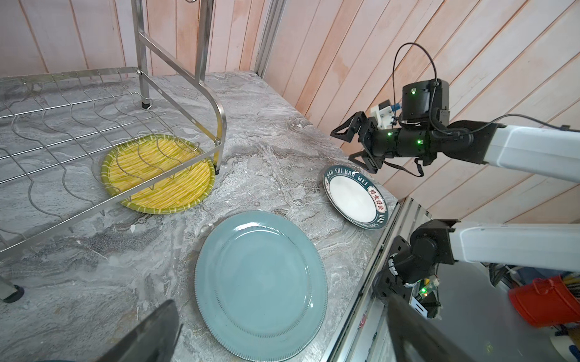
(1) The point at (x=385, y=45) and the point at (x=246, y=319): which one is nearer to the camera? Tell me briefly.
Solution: The point at (x=246, y=319), I think.
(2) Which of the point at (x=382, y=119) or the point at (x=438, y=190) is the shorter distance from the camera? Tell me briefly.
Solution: It looks like the point at (x=382, y=119) is nearer.
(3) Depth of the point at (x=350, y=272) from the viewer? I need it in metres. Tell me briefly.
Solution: Approximately 0.431m.
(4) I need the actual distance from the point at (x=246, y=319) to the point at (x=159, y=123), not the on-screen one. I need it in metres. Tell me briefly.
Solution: Estimated: 0.426m.
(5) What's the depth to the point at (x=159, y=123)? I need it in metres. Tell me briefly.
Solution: Looks like 0.471m.
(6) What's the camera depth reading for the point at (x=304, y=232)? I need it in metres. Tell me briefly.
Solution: It's 0.446m away.
